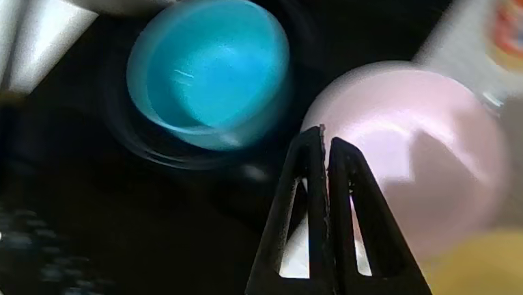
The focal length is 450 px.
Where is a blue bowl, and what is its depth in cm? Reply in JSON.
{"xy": [209, 68], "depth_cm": 35.9}
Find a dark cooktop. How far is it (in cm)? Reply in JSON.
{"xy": [67, 241], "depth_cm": 34.9}
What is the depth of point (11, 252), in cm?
35.7
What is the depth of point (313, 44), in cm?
35.0
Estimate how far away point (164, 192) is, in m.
0.343
